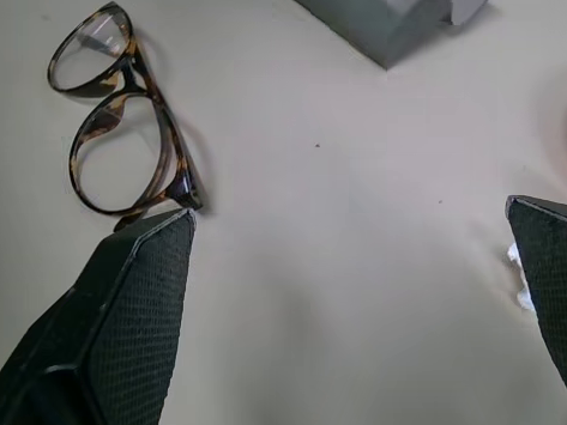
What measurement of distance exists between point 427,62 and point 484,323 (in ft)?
0.56

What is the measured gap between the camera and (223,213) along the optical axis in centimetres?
19.7

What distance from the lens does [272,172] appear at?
0.21 meters

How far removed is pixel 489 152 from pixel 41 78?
0.744 feet

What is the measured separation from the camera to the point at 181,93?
0.23 m

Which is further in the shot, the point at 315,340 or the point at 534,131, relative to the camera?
the point at 534,131

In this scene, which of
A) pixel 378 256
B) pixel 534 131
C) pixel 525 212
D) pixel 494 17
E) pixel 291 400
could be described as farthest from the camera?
pixel 494 17

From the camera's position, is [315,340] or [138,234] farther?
[315,340]

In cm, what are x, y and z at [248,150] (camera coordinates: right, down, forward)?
(-1.6, -2.9, 22.0)

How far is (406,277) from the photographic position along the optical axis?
192 mm

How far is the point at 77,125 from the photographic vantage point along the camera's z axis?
21.3 centimetres

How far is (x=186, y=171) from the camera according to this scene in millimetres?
186

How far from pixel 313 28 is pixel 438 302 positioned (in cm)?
18.5

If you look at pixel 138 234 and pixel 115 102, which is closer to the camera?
pixel 138 234

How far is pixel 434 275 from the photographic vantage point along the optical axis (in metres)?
0.19

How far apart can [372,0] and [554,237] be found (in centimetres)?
21.2

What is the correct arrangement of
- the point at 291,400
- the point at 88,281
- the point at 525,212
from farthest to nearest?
1. the point at 291,400
2. the point at 525,212
3. the point at 88,281

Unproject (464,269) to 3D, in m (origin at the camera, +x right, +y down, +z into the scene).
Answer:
(0.077, 0.024, 0.198)

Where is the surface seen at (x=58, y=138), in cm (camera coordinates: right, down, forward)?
(-9.7, -3.2, 20.7)

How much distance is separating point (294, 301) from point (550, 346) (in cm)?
10.3

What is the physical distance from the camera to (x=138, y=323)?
0.238ft

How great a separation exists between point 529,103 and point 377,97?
98 millimetres

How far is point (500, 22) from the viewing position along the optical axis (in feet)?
1.09
